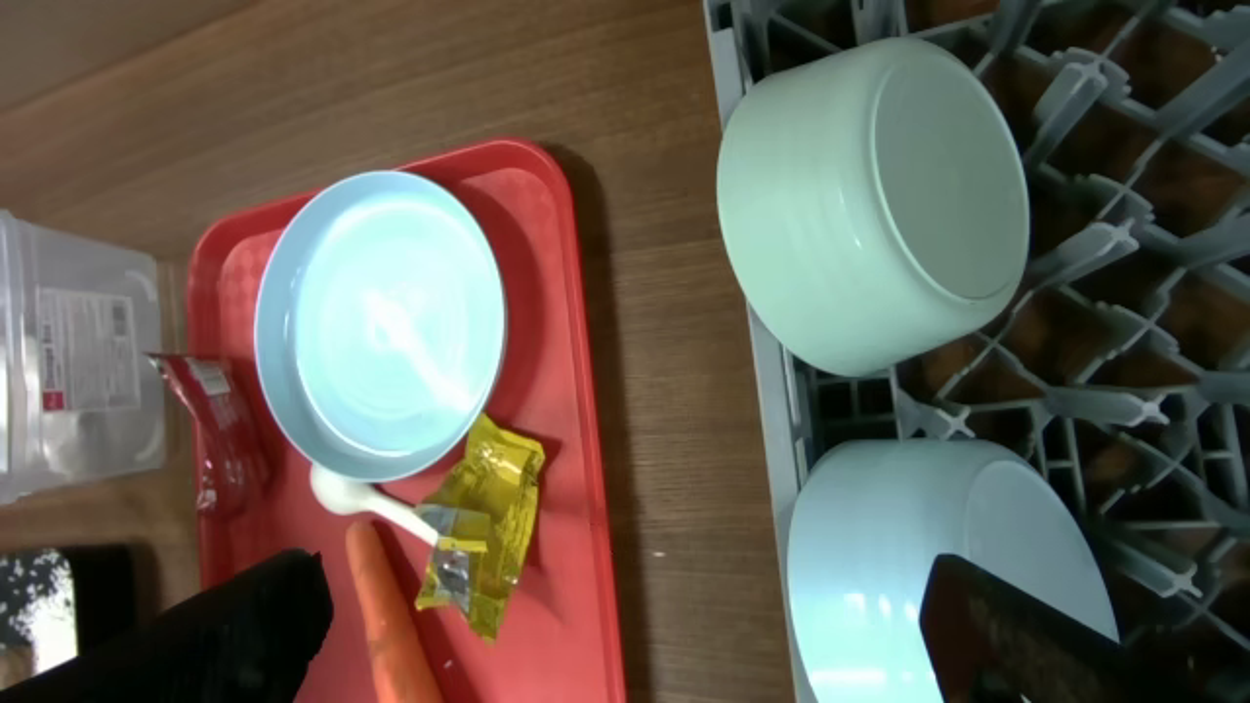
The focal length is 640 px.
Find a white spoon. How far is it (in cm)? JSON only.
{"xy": [344, 496], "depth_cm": 38.9}
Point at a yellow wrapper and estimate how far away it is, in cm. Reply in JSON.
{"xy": [461, 573], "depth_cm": 33.0}
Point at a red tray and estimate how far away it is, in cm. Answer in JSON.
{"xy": [553, 657], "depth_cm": 34.6}
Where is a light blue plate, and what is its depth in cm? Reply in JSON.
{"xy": [379, 305], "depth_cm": 39.4}
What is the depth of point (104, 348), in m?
0.42
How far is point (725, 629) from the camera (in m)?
0.32
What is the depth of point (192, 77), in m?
0.47
